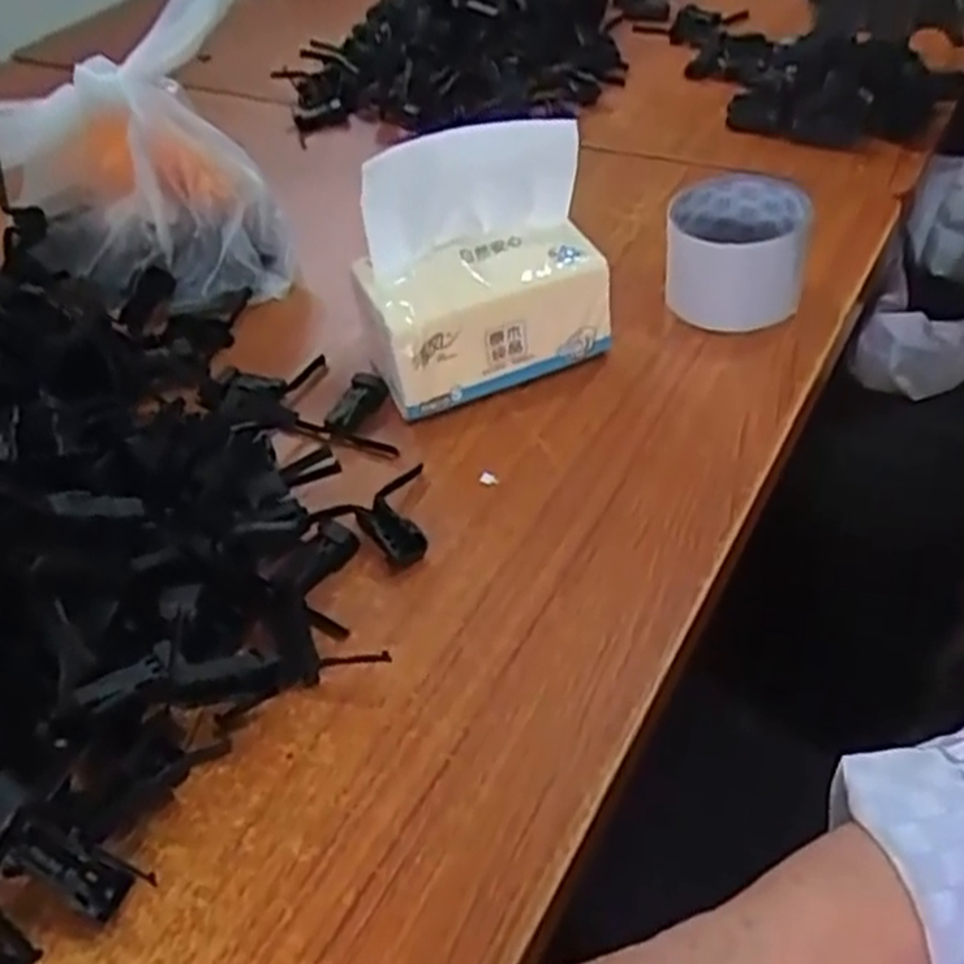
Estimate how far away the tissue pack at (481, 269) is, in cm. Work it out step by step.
Opposite edges: (449, 130), (506, 389)
Real size ≈ 15.5 cm
Apparent size = √((506 − 449)² + (389 − 130)²) = 265 px
Focal length ≈ 920 px
Depth = focal length × real size / apparent size = 920 × 15.5 / 265 = 53.8 cm
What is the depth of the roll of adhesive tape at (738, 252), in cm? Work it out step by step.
Opposite edges: (738, 171), (738, 333)
Real size ≈ 10.1 cm
Apparent size = 333 − 171 = 162 px
Depth = focal length × real size / apparent size = 920 × 10.1 / 162 = 57.4 cm
